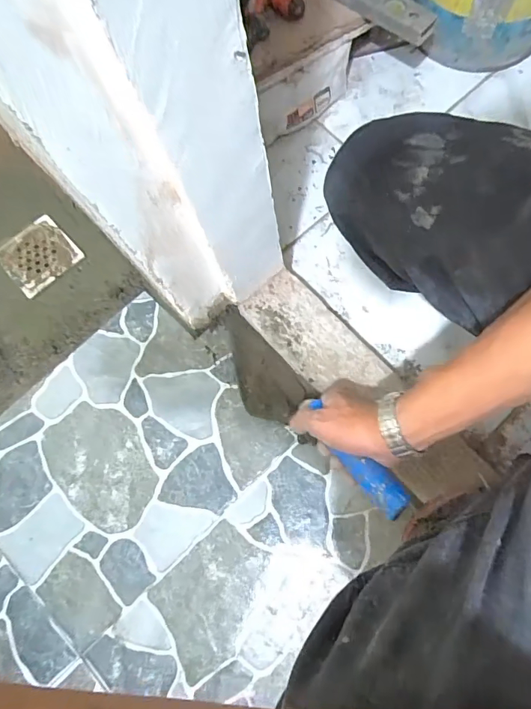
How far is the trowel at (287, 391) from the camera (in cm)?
52.8
